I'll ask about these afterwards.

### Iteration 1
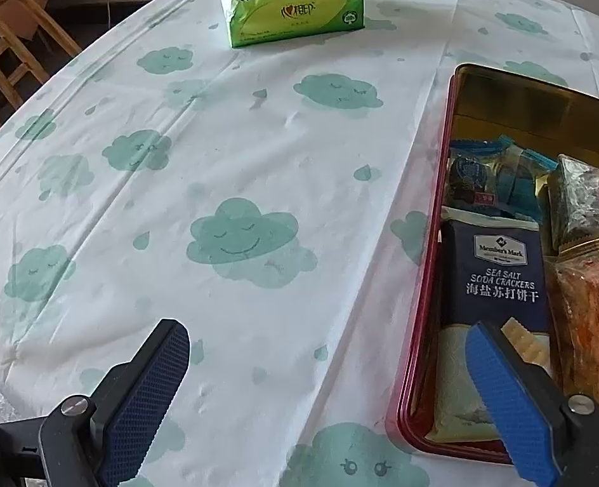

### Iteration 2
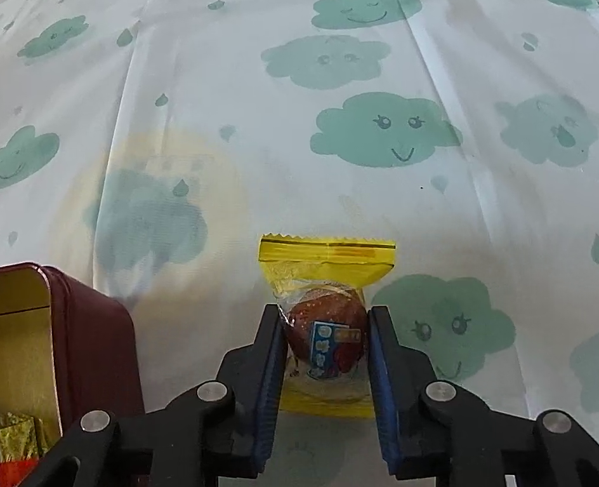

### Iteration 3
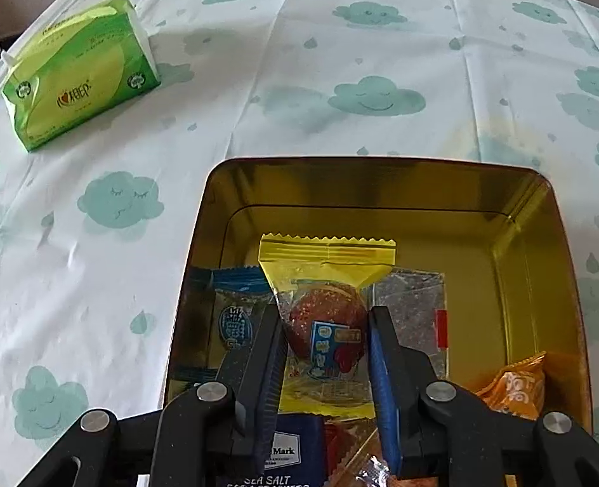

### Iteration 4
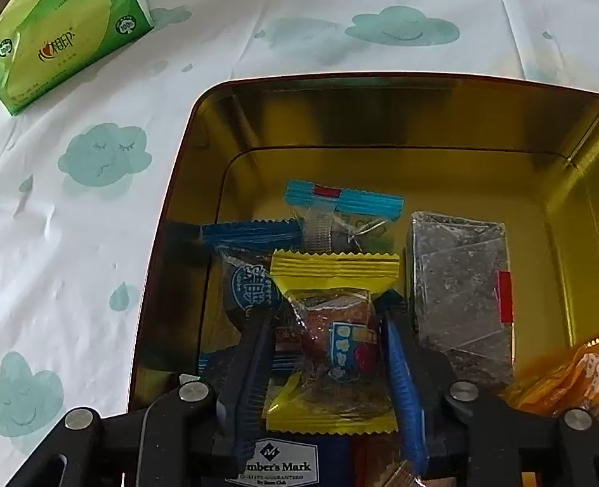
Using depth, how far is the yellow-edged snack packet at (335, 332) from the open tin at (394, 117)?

9.2 cm or so.

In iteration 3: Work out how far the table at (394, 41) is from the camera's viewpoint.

Approximately 29.5 cm.

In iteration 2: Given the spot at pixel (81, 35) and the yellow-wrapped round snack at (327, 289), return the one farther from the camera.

The spot at pixel (81, 35) is more distant.

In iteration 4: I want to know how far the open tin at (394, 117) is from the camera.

15.1 cm.

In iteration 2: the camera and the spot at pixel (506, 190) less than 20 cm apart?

yes

